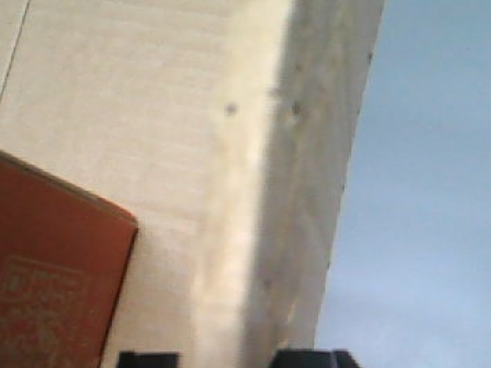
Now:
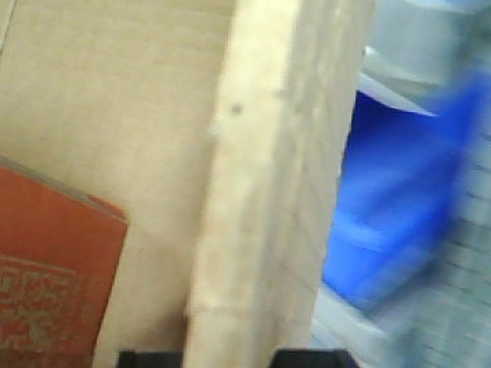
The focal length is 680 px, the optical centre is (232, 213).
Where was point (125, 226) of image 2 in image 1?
[133, 227]
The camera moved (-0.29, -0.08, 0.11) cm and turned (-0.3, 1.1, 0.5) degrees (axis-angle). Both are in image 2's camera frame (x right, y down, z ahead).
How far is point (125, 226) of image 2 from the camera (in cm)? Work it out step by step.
Match in image 1: (133, 227)
Lens distortion: small
With the camera's turn undone = (133, 227) rotated by (0.3, -1.1, -0.5) degrees = (120, 224)
Disparity in x = 120 − 125 = -5 px, too small to triangulate
Depth by eye ≈ 26.5 cm
